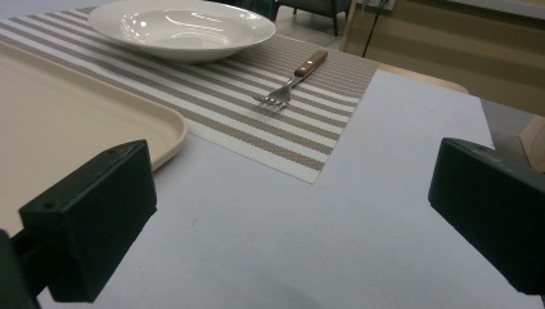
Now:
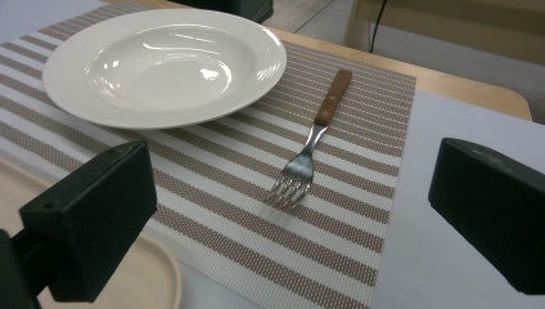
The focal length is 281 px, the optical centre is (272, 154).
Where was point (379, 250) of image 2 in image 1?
[336, 139]
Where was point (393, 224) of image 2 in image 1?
[348, 129]
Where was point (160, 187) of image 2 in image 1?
[171, 95]
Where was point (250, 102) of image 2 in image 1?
[245, 45]
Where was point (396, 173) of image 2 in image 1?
[354, 105]
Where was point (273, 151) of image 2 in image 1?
[260, 87]
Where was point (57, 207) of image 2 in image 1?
on the gripper
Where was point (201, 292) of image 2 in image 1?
[199, 146]
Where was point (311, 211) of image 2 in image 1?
[286, 117]
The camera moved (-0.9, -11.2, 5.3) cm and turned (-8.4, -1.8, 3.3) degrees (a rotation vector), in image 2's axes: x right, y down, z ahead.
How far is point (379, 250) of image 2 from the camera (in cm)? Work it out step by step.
Match in image 1: (336, 139)
Lens distortion: small
With the camera's turn undone = (336, 139) rotated by (8.4, 1.8, -3.3) degrees = (345, 93)
Disparity in y = 93 - 250 = -157 px
Pixels from centre = 93 - 154 = -61 px
Depth = (focal length · move down - pixels from centre · move ahead) / disparity = (281 · (-11.2) - (-61) · 5.3) / (-157) = (-3147.2 - (-323.3)) / (-157) = -2823.9 / (-157) = 18.0 cm
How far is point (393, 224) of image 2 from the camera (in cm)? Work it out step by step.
Match in image 1: (348, 129)
Lens distortion: small
With the camera's turn undone = (348, 129) rotated by (8.4, 1.8, -3.3) degrees = (357, 81)
Disparity in y = 81 - 224 = -143 px
Pixels from centre = 81 - 154 = -73 px
Depth = (focal length · move down - pixels from centre · move ahead) / disparity = (281 · (-11.2) - (-73) · 5.3) / (-143) = (-3147.2 - (-386.9)) / (-143) = -2760.3 / (-143) = 19.3 cm
